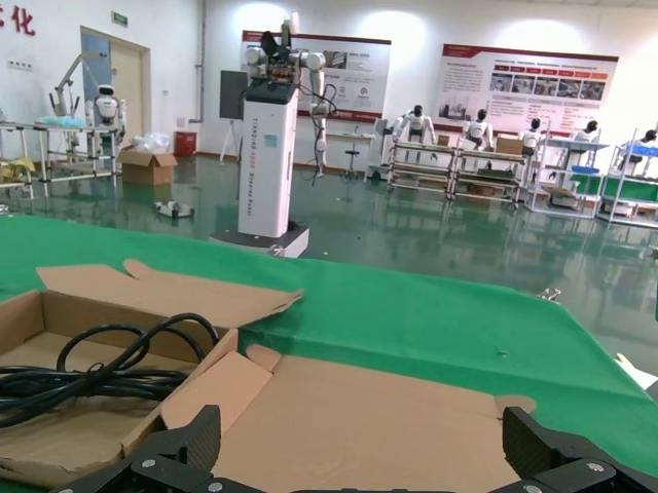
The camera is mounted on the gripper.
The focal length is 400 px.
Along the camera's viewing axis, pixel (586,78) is 5.80 meters out.
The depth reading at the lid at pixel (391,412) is 0.39 meters.
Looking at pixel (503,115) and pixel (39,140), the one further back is pixel (503,115).
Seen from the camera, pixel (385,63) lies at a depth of 6.18 meters.
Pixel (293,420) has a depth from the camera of 0.35 meters.
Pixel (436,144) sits 6.13 meters from the camera.
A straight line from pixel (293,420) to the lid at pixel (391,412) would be 0.10 meters long.
